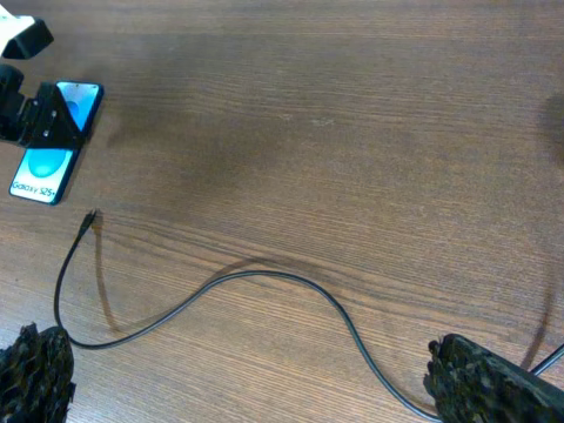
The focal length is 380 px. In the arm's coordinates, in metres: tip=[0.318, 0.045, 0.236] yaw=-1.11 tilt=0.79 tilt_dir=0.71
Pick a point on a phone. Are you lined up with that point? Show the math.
Phone: at (47, 163)
Where the gripper would land if lowered vertically: (329, 344)
Gap right in the picture: about -0.319 m
Gap up in the picture: about 0.201 m
Picture right, in the arm's axes = (cos(yaw), sin(yaw)) = (cos(-1.11), sin(-1.11)) = (0.445, -0.896)
Picture up, in the arm's axes = (-sin(yaw), cos(yaw)) = (0.896, 0.445)
Move = gap right * picture right + gap up * picture up = -0.319 * (0.445, -0.896) + 0.201 * (0.896, 0.445) = (0.038, 0.375) m
Goal = tip + move = (0.318, 0.045) + (0.038, 0.375) = (0.356, 0.420) m
Length of the move = sqrt(0.038^2 + 0.375^2) = 0.377 m
Lined up (within 0.02 m)? 0.377 >= 0.02, so no
